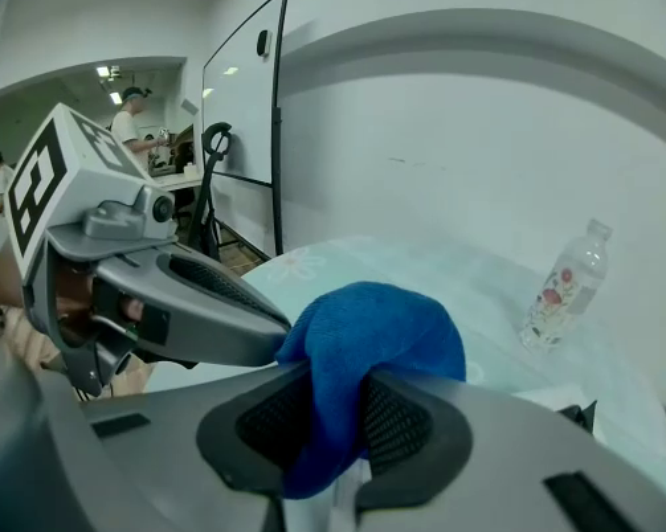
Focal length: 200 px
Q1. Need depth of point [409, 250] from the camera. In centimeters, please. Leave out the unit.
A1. 54.1

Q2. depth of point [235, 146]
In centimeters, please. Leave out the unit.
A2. 93.8

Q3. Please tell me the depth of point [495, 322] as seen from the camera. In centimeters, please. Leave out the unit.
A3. 30.6

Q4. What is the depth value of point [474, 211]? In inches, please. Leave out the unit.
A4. 22.7

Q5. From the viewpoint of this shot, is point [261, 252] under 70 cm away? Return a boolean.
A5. false

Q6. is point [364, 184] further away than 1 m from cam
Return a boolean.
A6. false

